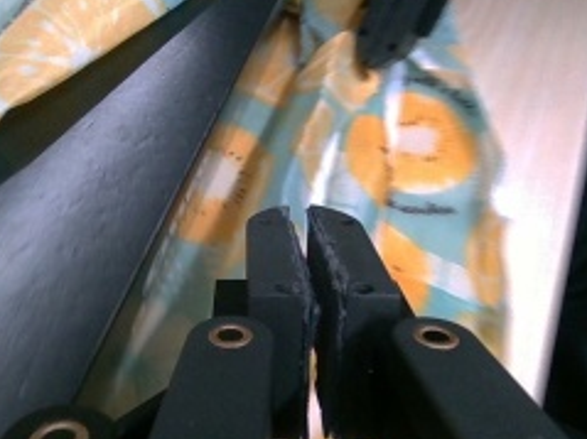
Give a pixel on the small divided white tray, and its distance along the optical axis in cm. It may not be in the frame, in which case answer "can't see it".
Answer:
can't see it
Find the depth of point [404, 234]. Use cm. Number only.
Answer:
19
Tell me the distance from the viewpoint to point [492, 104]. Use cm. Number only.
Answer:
23
